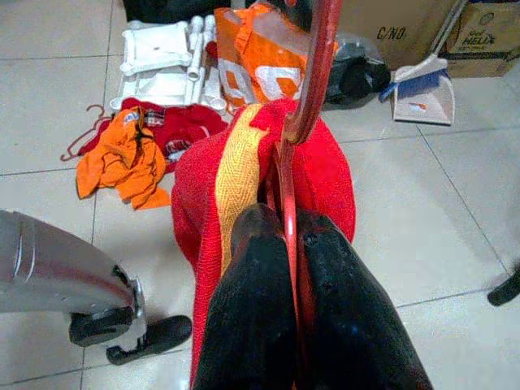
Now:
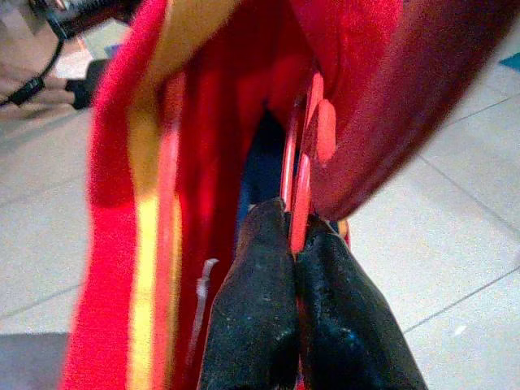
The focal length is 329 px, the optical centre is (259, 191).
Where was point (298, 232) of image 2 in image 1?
moved
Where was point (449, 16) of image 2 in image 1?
on the gripper
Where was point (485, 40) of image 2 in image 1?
on the gripper
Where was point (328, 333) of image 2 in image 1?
on the gripper
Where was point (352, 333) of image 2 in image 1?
on the gripper
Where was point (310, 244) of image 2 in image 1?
on the gripper
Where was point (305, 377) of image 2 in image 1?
on the gripper
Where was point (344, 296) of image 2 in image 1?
on the gripper
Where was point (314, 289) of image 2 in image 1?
on the gripper
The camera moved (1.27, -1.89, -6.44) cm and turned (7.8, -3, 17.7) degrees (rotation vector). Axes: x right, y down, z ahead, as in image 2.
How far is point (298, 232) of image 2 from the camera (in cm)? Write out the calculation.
Same point in image 1: it moved, so can't triangulate
Estimated depth ≈ 7.5 cm
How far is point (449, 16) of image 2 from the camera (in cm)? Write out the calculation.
Same point in image 1: it moves with the camera, so can't triangulate
Estimated depth ≈ 5.0 cm
